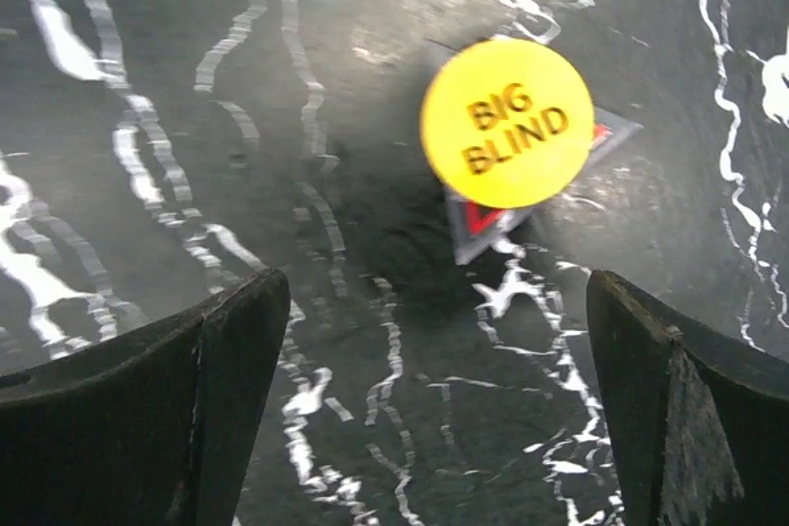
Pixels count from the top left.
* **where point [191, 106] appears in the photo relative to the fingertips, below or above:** above
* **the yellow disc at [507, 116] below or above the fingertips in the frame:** above
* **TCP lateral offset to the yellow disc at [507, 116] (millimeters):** right by 21
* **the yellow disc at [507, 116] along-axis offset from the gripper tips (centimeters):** 4.8
